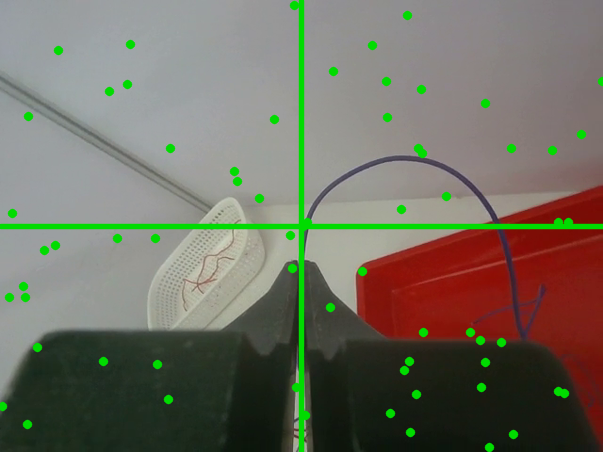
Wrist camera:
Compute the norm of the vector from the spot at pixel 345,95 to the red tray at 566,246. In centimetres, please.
Around 33.5 cm.
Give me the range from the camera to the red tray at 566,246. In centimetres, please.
44.9 cm.
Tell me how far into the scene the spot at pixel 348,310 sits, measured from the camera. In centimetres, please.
9.2 cm, roughly.
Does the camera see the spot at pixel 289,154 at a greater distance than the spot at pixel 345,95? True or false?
true
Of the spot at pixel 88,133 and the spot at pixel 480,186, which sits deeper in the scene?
The spot at pixel 88,133, it's more distant.
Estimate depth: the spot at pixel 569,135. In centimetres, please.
About 40.7 cm from the camera.
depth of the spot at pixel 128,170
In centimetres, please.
95.3 cm from the camera.
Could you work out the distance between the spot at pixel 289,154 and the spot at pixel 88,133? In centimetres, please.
Looks like 54.3 cm.
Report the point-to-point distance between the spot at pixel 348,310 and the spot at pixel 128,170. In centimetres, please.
Approximately 99.4 cm.
